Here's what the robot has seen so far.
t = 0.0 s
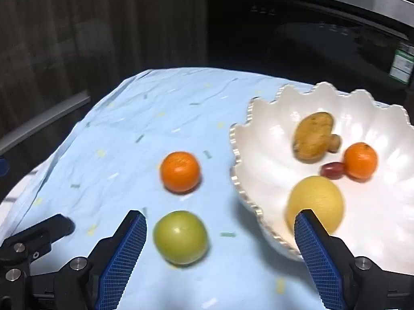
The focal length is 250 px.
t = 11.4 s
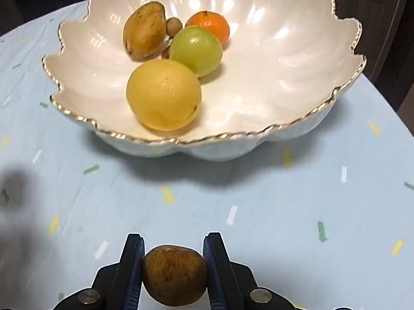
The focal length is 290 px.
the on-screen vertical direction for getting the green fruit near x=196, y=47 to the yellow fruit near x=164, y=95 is down
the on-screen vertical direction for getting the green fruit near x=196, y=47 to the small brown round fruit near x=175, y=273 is down
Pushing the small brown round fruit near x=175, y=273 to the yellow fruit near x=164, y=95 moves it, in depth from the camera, farther
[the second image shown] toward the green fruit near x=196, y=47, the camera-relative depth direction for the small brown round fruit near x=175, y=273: farther
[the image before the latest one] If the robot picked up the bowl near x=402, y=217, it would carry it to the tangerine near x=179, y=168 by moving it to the left in the frame.
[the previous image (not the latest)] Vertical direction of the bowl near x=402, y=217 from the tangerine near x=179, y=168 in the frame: down
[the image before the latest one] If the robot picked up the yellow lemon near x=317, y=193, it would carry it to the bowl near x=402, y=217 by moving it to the right in the frame.
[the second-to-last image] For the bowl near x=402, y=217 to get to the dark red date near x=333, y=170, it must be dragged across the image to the left.
